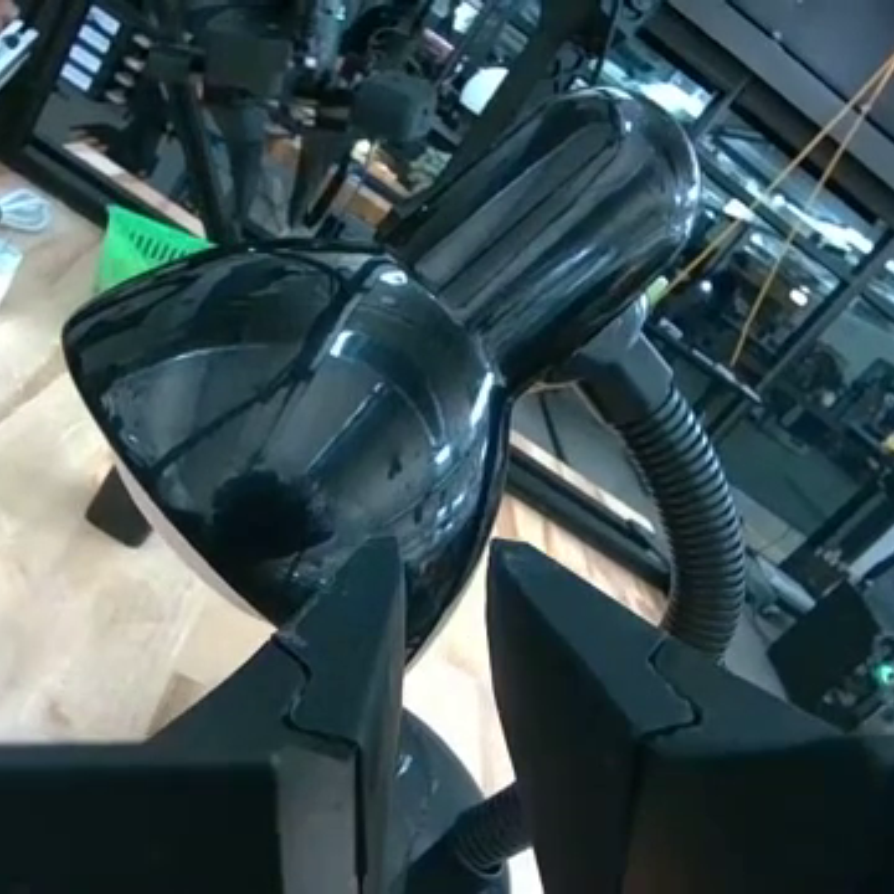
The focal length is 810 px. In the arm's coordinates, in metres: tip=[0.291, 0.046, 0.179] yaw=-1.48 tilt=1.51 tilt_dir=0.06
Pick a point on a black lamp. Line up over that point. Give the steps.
Black lamp: pixel (336, 425)
Spot straight below the gripper: below the picture
Error right in the picture ≈ -0.012 m
Error up in the picture ≈ 0.081 m
Picture right, in the arm's axes = (cos(yaw), sin(yaw)) = (cos(-1.48), sin(-1.48)) = (0.091, -0.996)
Picture up, in the arm's axes = (-sin(yaw), cos(yaw)) = (0.996, 0.091)
Move = error right * picture right + error up * picture up = -0.012 * (0.091, -0.996) + 0.081 * (0.996, 0.091) = (0.080, 0.019) m
Goal = tip + move = (0.291, 0.046) + (0.080, 0.019) = (0.371, 0.065) m
Length of the move = sqrt(0.080^2 + 0.019^2) = 0.082 m
Lined up before moving (within 0.02 m)? 0.082 >= 0.02, so no
